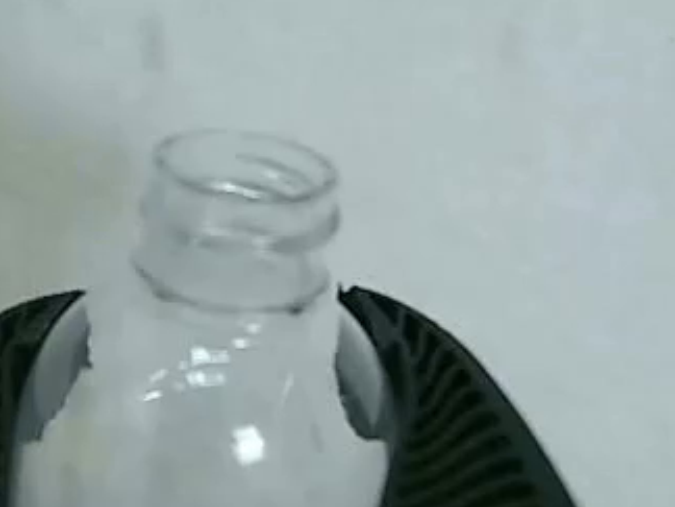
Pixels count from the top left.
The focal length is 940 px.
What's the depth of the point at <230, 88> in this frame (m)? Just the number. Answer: 0.156
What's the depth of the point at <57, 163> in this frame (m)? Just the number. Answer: 0.153
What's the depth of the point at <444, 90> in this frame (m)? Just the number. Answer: 0.163
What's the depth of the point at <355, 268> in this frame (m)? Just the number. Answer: 0.169
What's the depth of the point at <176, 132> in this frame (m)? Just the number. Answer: 0.155
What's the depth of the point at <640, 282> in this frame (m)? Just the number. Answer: 0.182
